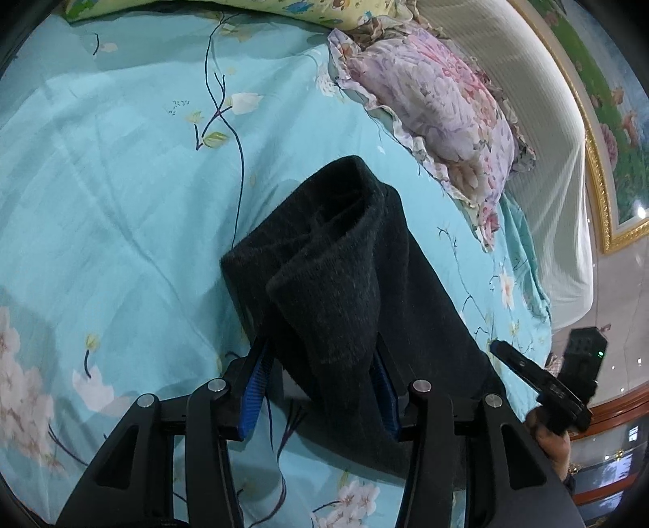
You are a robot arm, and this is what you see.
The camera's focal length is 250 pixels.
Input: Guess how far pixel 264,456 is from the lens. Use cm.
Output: About 9.3 centimeters from the camera.
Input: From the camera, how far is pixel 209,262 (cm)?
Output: The camera is 10.5 centimeters from pixel 209,262.
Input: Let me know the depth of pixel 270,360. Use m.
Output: Pixel 270,360 sits about 0.103 meters away.
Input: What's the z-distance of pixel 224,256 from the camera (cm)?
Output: Somewhere near 10.9 centimeters.
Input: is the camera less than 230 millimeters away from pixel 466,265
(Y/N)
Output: N
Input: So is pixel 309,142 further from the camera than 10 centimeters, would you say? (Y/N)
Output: Y
